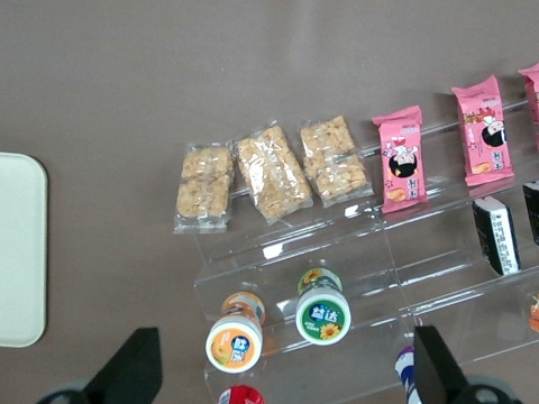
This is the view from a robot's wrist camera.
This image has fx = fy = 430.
Where in the image do you see the green gum, and how far from the camera (in metres)? Not visible? Then just say "can't see it".
322,313, 0.43 m
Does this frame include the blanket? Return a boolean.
false
